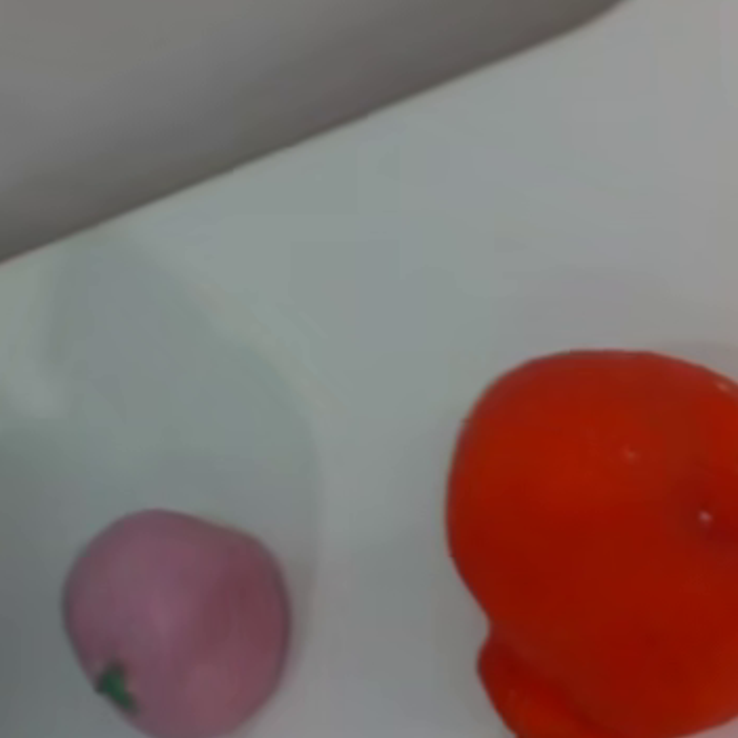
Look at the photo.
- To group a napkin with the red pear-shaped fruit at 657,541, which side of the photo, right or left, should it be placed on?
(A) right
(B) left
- A
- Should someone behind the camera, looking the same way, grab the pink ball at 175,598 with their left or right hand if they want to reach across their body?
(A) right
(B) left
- A
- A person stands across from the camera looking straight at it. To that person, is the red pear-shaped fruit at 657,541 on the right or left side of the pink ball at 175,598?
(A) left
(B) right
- A
